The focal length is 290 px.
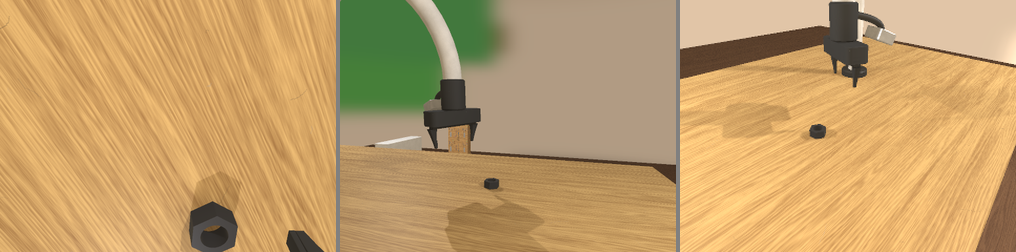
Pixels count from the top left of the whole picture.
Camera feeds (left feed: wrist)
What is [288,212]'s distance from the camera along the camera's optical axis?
0.225 m

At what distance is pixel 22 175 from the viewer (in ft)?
0.662

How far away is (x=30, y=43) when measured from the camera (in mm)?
169

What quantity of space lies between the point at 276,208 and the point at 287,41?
12.6 centimetres

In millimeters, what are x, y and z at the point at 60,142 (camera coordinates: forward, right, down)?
(194, -72, 11)

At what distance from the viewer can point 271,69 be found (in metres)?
0.181

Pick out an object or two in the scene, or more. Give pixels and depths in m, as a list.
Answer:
- nut (215, 236): 0.222 m

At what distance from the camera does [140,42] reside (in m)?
0.172

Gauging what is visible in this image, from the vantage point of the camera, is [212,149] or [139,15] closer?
[139,15]

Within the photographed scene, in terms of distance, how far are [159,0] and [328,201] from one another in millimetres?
192

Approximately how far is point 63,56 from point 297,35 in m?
0.142

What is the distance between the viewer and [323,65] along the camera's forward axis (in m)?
0.182

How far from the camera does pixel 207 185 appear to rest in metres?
0.212

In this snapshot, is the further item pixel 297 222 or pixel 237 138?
pixel 297 222

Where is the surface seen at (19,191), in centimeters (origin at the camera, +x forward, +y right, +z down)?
(20.7, -10.5, 4.6)

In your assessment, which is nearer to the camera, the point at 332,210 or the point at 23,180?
the point at 23,180

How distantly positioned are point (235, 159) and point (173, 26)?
10.0 centimetres

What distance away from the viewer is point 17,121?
187mm
